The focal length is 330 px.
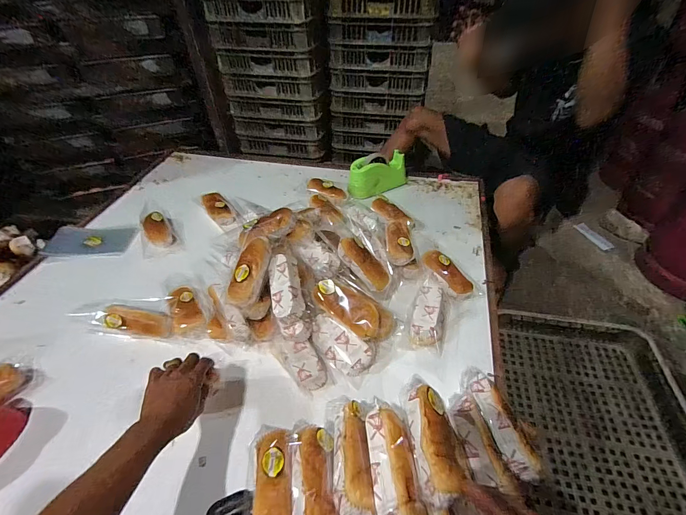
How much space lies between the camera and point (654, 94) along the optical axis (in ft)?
3.95

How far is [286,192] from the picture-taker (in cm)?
107.3

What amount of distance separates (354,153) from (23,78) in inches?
49.91

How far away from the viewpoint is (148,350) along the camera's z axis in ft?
2.31

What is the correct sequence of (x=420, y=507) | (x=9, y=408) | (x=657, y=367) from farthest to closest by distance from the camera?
1. (x=657, y=367)
2. (x=9, y=408)
3. (x=420, y=507)

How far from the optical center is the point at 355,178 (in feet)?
3.41

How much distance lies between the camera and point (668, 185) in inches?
45.26

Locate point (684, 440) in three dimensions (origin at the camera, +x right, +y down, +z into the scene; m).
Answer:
(0.755, 0.405, 0.731)

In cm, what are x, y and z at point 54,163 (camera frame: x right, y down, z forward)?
(-122.3, -39.9, 140.2)

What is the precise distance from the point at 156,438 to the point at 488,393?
462 millimetres

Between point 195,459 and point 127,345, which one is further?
point 127,345

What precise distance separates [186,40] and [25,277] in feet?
3.35

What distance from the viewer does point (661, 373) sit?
821mm

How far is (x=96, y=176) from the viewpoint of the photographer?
1.49 m

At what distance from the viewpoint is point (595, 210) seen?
4.261 feet

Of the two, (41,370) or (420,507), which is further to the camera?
(41,370)

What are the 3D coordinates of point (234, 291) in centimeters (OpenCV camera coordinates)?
(-21.2, 6.5, 64.6)

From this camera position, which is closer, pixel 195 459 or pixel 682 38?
pixel 195 459

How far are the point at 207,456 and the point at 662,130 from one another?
5.578 feet

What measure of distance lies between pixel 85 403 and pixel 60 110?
49.84 inches

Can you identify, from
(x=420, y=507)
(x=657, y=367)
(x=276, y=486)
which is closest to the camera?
(x=420, y=507)

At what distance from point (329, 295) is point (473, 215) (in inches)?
22.04

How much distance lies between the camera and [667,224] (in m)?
1.15
